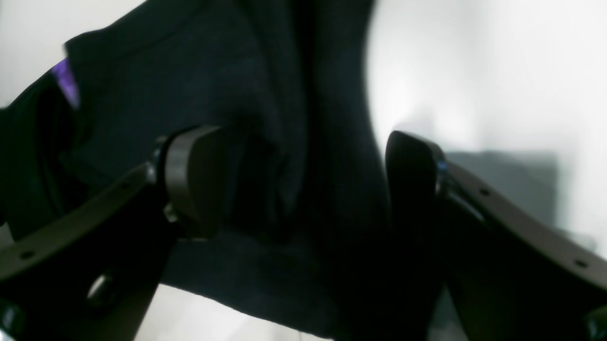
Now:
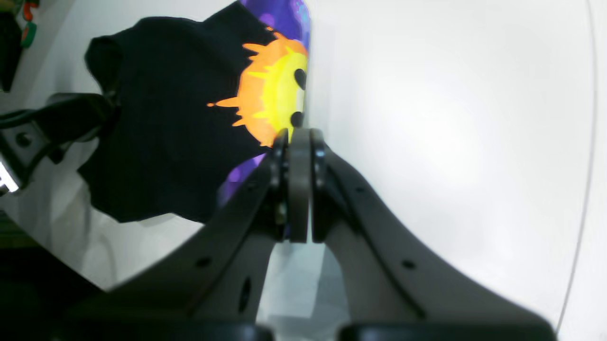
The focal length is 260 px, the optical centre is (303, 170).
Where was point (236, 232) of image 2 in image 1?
on the gripper
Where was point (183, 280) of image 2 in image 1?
on the gripper
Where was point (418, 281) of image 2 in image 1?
on the gripper
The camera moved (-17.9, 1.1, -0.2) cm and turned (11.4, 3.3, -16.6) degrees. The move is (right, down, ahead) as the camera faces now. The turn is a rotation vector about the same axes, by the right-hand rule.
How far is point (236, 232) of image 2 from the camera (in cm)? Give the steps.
Match in image 1: it moves with the camera, so can't triangulate
Depth by eye ≈ 6.8 cm
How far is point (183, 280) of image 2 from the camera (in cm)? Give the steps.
Match in image 1: it moves with the camera, so can't triangulate
Depth by eye ≈ 5.3 cm
